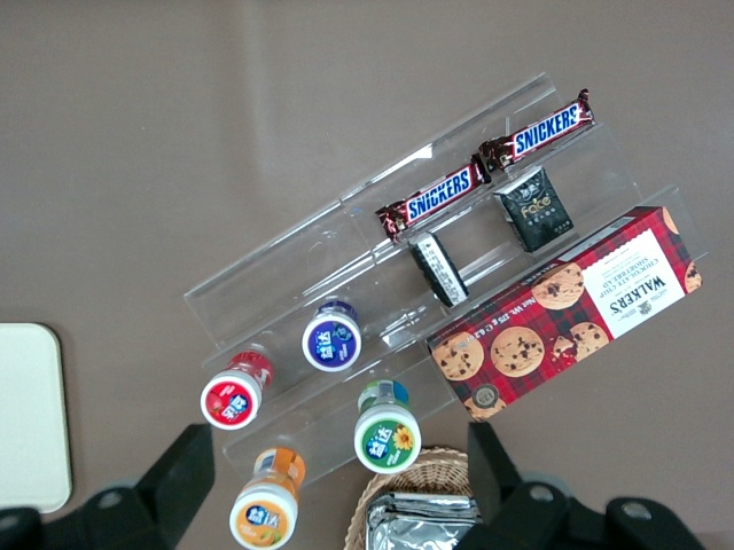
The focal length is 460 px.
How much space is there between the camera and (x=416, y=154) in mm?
569

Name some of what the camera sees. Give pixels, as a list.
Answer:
- clear snack stand (379, 229)

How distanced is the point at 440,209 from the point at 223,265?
0.290 m

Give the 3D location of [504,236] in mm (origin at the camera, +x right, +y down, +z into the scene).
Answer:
(167, -45, 584)

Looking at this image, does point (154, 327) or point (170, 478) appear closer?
point (170, 478)

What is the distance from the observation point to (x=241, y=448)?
0.537 meters

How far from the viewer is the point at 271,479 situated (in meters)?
0.428

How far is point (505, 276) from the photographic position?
57.8cm

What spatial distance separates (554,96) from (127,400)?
668 mm

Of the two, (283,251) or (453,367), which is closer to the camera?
(453,367)

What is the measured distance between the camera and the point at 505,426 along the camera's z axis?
0.611 m

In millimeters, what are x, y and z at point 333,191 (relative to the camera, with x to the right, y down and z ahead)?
(-51, -100, 573)

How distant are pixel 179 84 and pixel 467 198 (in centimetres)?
37.5

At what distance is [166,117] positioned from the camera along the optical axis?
21.97 inches

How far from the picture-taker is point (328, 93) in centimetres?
55.9

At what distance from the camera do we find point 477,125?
0.564m

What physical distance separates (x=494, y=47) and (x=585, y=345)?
0.370m
